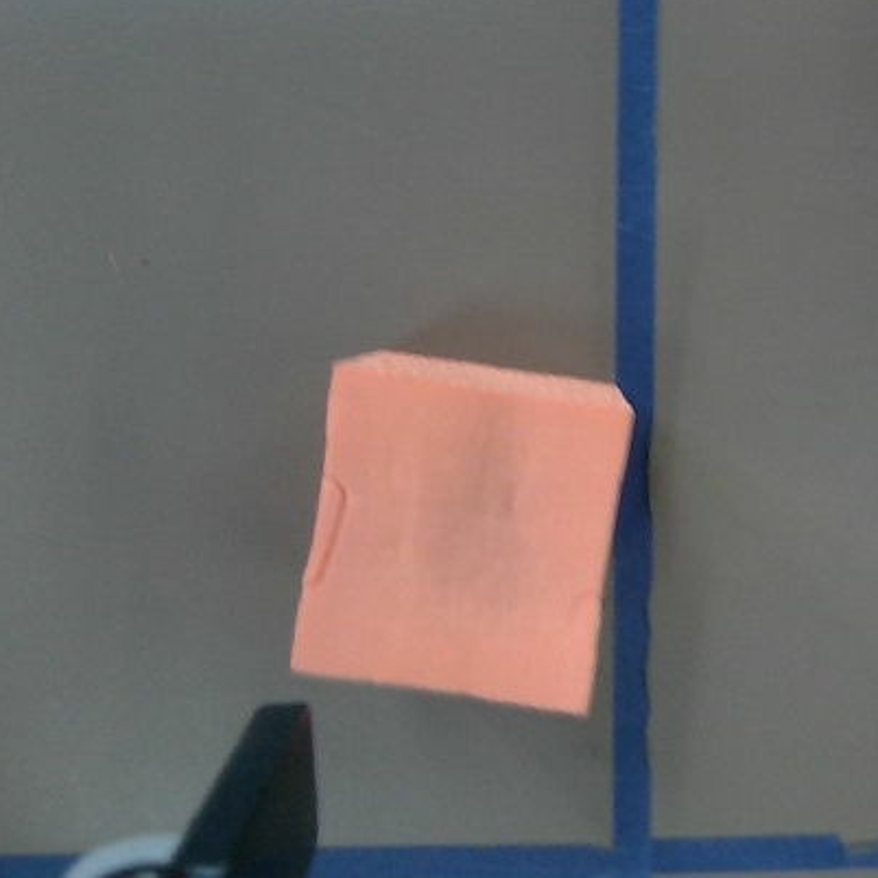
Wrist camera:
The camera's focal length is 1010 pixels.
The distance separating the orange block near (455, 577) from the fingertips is 4.9 centimetres.
